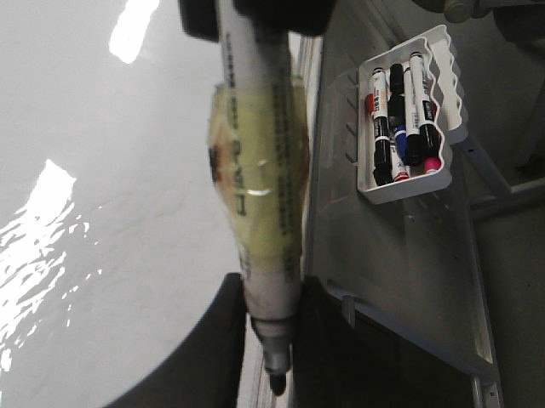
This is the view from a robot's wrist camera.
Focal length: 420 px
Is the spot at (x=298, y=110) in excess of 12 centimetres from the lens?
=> No.
